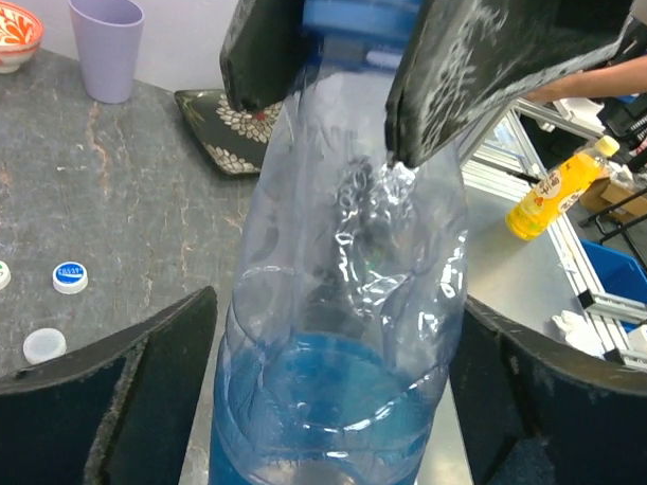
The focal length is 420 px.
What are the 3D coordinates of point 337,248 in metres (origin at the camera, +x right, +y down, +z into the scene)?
(0.003, 0.001, 0.081)

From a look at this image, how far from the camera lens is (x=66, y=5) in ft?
2.064

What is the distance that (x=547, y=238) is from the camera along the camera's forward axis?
814mm

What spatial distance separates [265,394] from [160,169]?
537mm

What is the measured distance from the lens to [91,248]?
461mm

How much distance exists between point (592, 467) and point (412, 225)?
49mm

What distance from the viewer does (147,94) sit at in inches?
25.79

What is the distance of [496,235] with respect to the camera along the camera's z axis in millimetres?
755

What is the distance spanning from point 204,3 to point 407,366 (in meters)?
0.697

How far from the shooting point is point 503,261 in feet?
2.344

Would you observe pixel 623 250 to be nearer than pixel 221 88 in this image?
No

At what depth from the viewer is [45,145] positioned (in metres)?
0.523

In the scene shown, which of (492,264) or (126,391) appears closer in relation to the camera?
(126,391)

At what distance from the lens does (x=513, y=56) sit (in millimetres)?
87

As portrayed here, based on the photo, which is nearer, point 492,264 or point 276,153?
point 276,153

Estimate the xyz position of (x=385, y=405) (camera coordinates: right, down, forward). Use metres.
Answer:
(0.013, 0.035, 0.088)

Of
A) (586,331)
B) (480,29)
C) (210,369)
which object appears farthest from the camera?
(586,331)

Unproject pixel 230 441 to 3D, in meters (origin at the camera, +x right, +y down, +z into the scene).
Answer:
(-0.023, 0.049, 0.102)

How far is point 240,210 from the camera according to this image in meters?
0.576

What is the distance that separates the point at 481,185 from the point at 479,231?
0.501ft

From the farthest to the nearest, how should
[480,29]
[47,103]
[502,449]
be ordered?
[47,103] > [502,449] > [480,29]

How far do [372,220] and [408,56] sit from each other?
0.030 meters
